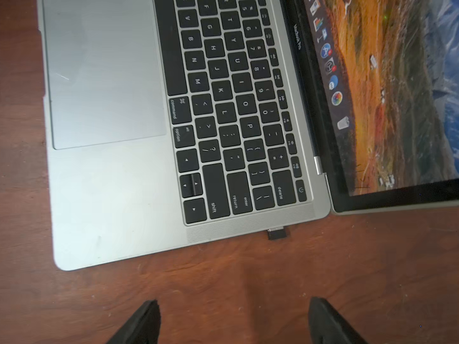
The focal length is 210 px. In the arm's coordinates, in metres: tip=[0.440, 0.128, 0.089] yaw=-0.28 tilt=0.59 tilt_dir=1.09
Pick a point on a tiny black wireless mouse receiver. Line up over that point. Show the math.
Tiny black wireless mouse receiver: at (278, 233)
Going straight down, the gripper lands at: (220, 265)
Error right in the image: about 0.047 m
Error up in the image: about 0.025 m
Image right, in the arm's axes = (cos(yaw), sin(yaw)) = (cos(-0.28), sin(-0.28)) = (0.961, -0.276)
Image up, in the arm's axes = (-sin(yaw), cos(yaw)) = (0.276, 0.961)
Move = error right * image right + error up * image up = 0.047 * (0.961, -0.276) + 0.025 * (0.276, 0.961) = (0.052, 0.011) m
Goal = tip + move = (0.440, 0.128) + (0.052, 0.011) = (0.492, 0.139) m
Distance to move = sqrt(0.052^2 + 0.011^2) = 0.053 m
Lined up before moving (within 0.02 m)? 0.053 >= 0.02, so no
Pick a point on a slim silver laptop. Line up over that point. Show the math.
Slim silver laptop: at (110, 204)
Going straight down, the gripper lands at: (220, 265)
Error right in the image: about -0.086 m
Error up in the image: about 0.045 m
Image right, in the arm's axes = (cos(yaw), sin(yaw)) = (cos(-0.28), sin(-0.28)) = (0.961, -0.276)
Image up, in the arm's axes = (-sin(yaw), cos(yaw)) = (0.276, 0.961)
Move = error right * image right + error up * image up = -0.086 * (0.961, -0.276) + 0.045 * (0.276, 0.961) = (-0.070, 0.067) m
Goal = tip + move = (0.440, 0.128) + (-0.070, 0.067) = (0.370, 0.195) m
Distance to move = sqrt((-0.070)^2 + 0.067^2) = 0.097 m
Lined up before moving (within 0.02 m)? 0.097 >= 0.02, so no
